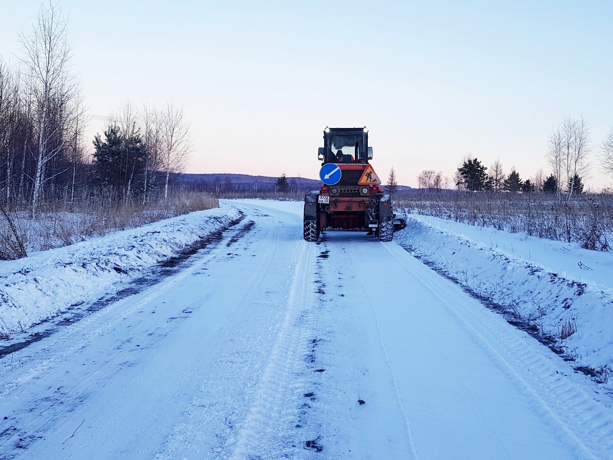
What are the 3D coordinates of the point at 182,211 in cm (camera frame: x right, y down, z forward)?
(-667, -99, 2134)

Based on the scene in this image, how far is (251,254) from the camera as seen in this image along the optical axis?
10.1 m

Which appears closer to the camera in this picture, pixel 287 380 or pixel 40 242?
pixel 287 380

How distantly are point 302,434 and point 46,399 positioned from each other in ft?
6.73

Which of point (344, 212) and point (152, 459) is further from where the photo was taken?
point (344, 212)

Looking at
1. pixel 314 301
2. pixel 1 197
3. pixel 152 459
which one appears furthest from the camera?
pixel 1 197

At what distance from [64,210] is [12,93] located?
382 inches

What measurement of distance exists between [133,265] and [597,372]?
7.76m

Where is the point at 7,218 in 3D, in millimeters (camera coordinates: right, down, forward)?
(-5946, -224, 7895)

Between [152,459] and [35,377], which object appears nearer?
[152,459]

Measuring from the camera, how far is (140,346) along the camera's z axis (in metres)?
4.23

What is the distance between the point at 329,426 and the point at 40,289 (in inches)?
191

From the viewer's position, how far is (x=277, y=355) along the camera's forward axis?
157 inches

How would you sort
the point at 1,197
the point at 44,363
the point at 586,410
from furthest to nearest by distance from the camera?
the point at 1,197 > the point at 44,363 > the point at 586,410

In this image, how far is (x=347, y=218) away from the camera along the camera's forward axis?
42.6 ft

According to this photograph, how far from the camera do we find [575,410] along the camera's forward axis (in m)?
3.11

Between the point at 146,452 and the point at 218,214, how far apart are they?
17.8m

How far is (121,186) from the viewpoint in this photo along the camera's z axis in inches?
1363

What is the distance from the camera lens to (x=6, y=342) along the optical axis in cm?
426

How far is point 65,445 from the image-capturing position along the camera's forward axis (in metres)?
2.55

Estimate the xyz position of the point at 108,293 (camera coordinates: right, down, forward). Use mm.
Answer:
(-3157, 1007, 6336)

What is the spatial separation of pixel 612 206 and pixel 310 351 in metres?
13.8

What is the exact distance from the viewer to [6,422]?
2771mm
